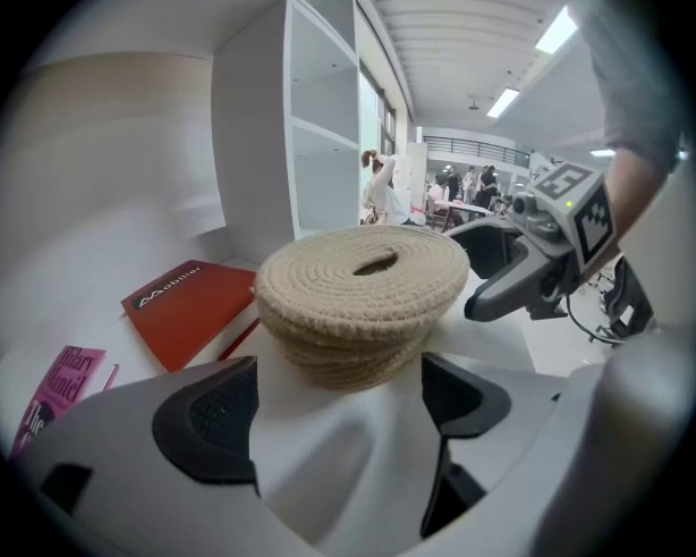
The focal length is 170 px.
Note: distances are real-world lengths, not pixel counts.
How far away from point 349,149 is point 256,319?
0.436 meters

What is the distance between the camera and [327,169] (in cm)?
43.8

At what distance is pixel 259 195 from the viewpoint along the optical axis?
25.5cm

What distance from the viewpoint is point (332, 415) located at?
0.379ft

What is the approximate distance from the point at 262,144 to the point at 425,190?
3.932 meters

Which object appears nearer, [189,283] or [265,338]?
[265,338]

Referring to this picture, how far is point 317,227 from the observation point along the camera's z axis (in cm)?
55.0

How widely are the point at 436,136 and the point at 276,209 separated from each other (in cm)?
516.9

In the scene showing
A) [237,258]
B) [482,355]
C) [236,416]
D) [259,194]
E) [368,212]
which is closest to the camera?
[236,416]

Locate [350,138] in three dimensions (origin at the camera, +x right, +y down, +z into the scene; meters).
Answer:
(0.009, -0.365, 0.374)

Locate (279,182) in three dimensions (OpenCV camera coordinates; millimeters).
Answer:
(-103, -146, 227)

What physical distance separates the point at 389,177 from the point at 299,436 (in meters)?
1.583

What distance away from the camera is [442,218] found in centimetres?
278.6

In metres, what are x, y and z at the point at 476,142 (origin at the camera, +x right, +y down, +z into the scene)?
(3.127, -3.292, 2.900)

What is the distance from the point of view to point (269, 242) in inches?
11.60

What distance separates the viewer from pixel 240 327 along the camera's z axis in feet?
0.557

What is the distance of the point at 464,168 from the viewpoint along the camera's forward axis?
3122 mm

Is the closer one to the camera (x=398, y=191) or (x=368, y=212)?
(x=368, y=212)

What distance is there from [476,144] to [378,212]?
4.089m

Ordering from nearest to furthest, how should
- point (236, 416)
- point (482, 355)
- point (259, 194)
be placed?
1. point (236, 416)
2. point (482, 355)
3. point (259, 194)

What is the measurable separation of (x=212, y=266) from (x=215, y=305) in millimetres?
126

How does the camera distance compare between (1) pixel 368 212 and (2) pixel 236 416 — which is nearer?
(2) pixel 236 416

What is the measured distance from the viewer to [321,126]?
0.381 meters
